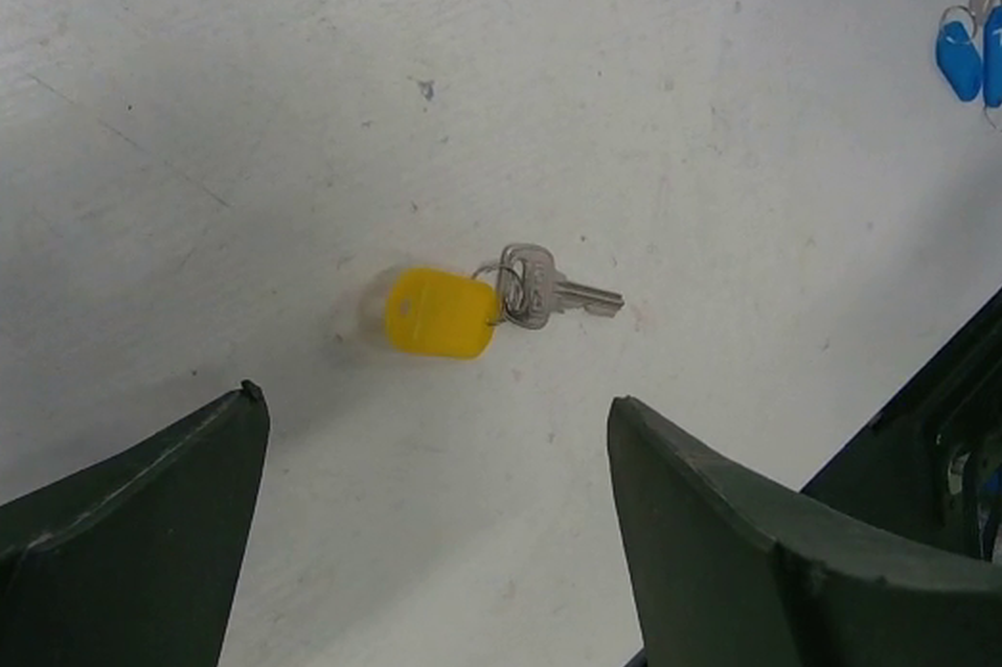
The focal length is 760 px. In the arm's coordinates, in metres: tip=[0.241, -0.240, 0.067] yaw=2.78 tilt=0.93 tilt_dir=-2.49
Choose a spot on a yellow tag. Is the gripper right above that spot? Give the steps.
Yellow tag: pixel (443, 313)
Spot straight below the gripper: (321, 365)
Error right in the image: about 0.031 m
Error up in the image: about 0.013 m
Image right, in the arm's axes = (cos(yaw), sin(yaw)) = (cos(2.78), sin(2.78)) = (-0.935, 0.354)
Image up, in the arm's axes = (-sin(yaw), cos(yaw)) = (-0.354, -0.935)
Move = error right * image right + error up * image up = 0.031 * (-0.935, 0.354) + 0.013 * (-0.354, -0.935) = (-0.034, -0.001) m
Target = tip + move = (0.241, -0.240) + (-0.034, -0.001) = (0.207, -0.241) m
Distance to move = sqrt((-0.034)^2 + (-0.001)^2) = 0.034 m
Lined up (within 0.02 m)? 0.034 >= 0.02, so no
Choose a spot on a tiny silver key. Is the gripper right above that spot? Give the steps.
Tiny silver key: pixel (531, 290)
Spot straight below the gripper: (321, 365)
Error right in the image: about 0.066 m
Error up in the image: about 0.017 m
Image right, in the arm's axes = (cos(yaw), sin(yaw)) = (cos(2.78), sin(2.78)) = (-0.935, 0.354)
Image up, in the arm's axes = (-sin(yaw), cos(yaw)) = (-0.354, -0.935)
Move = error right * image right + error up * image up = 0.066 * (-0.935, 0.354) + 0.017 * (-0.354, -0.935) = (-0.068, 0.007) m
Target = tip + move = (0.241, -0.240) + (-0.068, 0.007) = (0.173, -0.233) m
Distance to move = sqrt((-0.068)^2 + 0.007^2) = 0.068 m
Lined up (within 0.02 m)? 0.068 >= 0.02, so no
